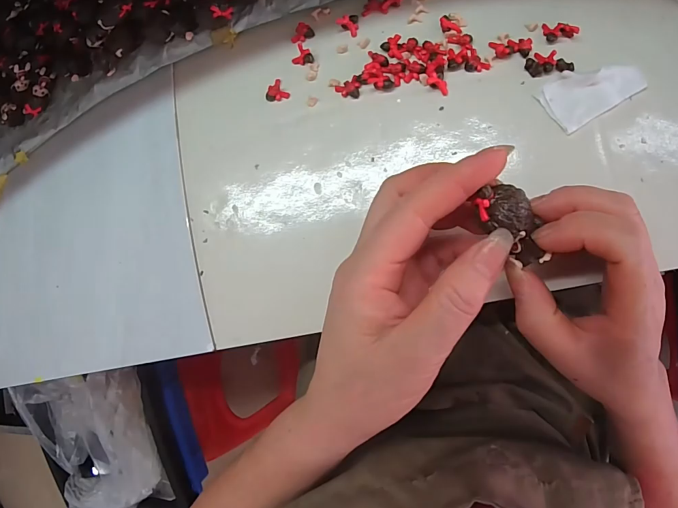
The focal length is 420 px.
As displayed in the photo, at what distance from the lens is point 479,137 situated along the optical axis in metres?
0.23

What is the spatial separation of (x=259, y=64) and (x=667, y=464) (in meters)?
0.39

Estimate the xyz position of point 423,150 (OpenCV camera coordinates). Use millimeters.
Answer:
(48, -61, 236)

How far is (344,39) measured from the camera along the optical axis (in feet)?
0.81

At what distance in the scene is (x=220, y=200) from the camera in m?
0.27

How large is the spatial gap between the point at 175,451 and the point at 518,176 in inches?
22.23

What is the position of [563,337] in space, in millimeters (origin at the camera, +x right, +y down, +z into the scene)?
(106, 37, 176)

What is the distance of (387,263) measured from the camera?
0.17m

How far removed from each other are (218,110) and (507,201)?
199mm

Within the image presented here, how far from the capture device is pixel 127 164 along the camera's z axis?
280mm

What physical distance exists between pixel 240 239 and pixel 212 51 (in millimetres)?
141

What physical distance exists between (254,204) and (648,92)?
264 millimetres

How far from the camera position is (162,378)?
53.5cm

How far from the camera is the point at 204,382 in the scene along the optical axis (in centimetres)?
64.9

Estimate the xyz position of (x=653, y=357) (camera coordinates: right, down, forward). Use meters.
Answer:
(0.155, 0.045, 0.159)

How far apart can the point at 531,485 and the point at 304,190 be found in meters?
0.22

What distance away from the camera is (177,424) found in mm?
554

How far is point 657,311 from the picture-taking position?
149 millimetres
